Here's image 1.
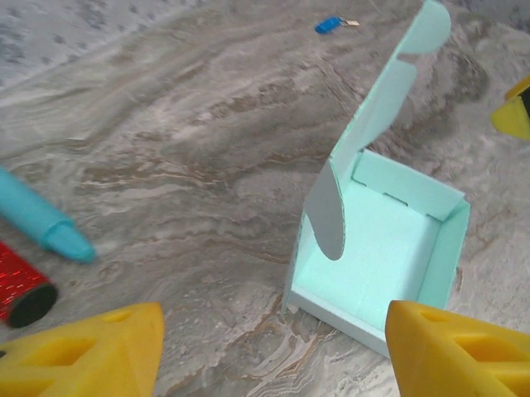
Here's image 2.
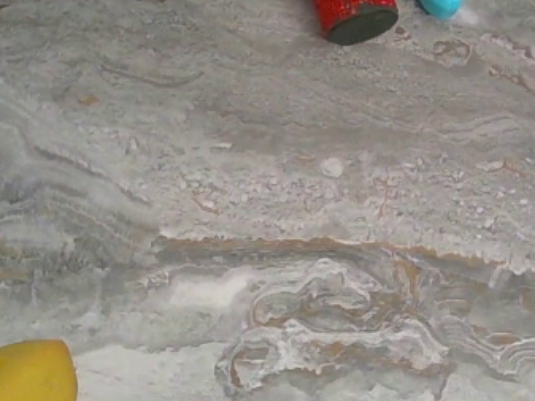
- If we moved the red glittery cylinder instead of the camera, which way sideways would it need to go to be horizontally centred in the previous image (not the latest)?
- right
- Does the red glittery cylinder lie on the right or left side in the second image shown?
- right
